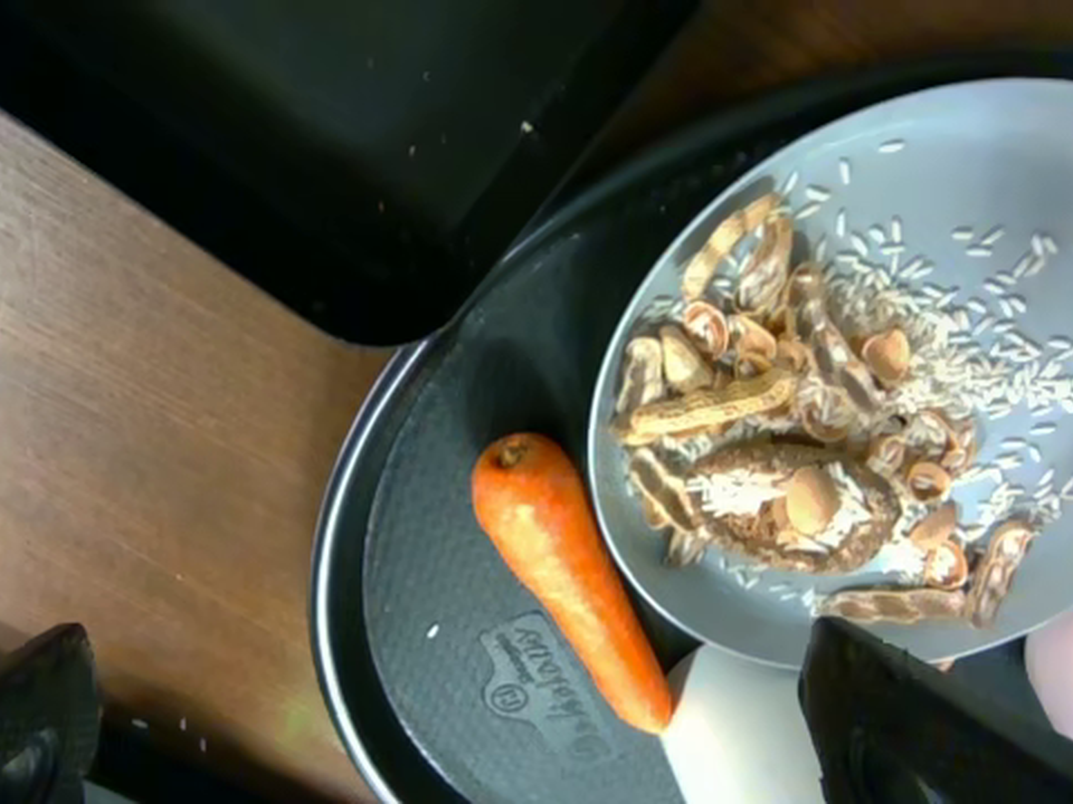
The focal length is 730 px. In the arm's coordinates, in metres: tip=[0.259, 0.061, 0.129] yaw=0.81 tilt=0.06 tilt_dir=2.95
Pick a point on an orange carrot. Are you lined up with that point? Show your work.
Orange carrot: at (530, 501)
Going straight down, the gripper lands at: (469, 350)
Offset right in the image ≈ 0.018 m
Offset up in the image ≈ -0.038 m
Image right, in the arm's axes = (cos(yaw), sin(yaw)) = (cos(0.81), sin(0.81)) = (0.689, 0.724)
Image up, in the arm's axes = (-sin(yaw), cos(yaw)) = (-0.724, 0.689)
Move = offset right * image right + offset up * image up = 0.018 * (0.689, 0.724) + (-0.038) * (-0.724, 0.689) = (0.040, -0.013) m
Goal = tip + move = (0.259, 0.061) + (0.040, -0.013) = (0.299, 0.048) m
Distance to move = sqrt(0.040^2 + (-0.013)^2) = 0.042 m
Lined up (within 0.02 m)? 0.042 >= 0.02, so no
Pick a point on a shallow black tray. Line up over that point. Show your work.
Shallow black tray: at (490, 380)
Going straight down, the gripper lands at: (469, 350)
Offset right in the image ≈ 0.007 m
Offset up in the image ≈ -0.010 m
Image right, in the arm's axes = (cos(yaw), sin(yaw)) = (cos(0.81), sin(0.81)) = (0.689, 0.724)
Image up, in the arm's axes = (-sin(yaw), cos(yaw)) = (-0.724, 0.689)
Move = offset right * image right + offset up * image up = 0.007 * (0.689, 0.724) + (-0.010) * (-0.724, 0.689) = (0.012, -0.002) m
Goal = tip + move = (0.259, 0.061) + (0.012, -0.002) = (0.271, 0.059) m
Distance to move = sqrt(0.012^2 + (-0.002)^2) = 0.012 m
Lined up to begin with (within 0.02 m)? 0.012 < 0.02, so yes
